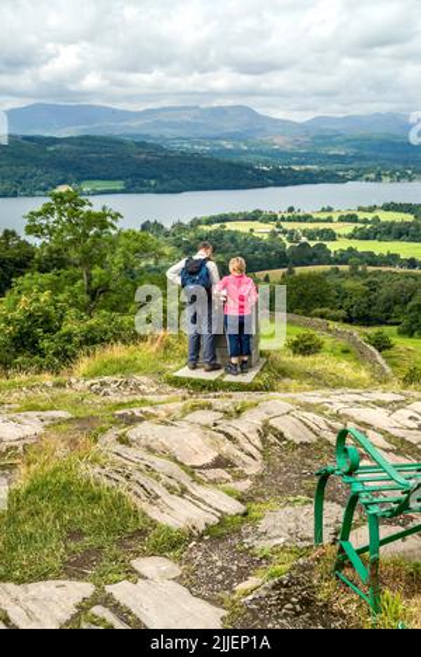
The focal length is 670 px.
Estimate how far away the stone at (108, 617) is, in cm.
388.1
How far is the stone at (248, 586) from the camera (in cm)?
423.8
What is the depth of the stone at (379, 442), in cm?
748.0
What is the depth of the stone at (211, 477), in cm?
625.0
